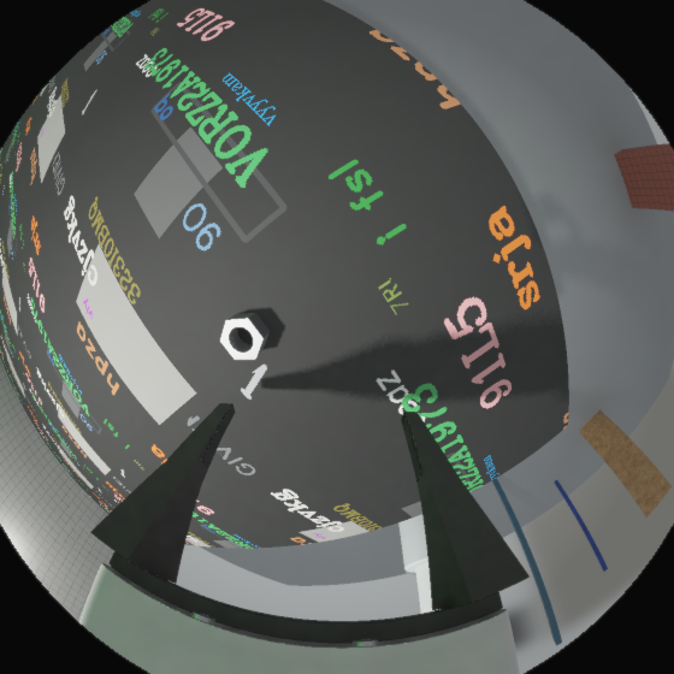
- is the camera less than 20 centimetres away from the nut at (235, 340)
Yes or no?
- yes
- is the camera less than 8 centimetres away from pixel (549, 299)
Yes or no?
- no
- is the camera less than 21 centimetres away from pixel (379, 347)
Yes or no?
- yes
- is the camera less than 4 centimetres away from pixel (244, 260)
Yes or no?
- no
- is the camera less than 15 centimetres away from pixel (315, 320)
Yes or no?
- yes
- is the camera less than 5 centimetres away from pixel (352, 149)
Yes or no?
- no
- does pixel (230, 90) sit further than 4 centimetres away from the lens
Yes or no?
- yes
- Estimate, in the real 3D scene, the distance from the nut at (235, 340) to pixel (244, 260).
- 3.8 centimetres
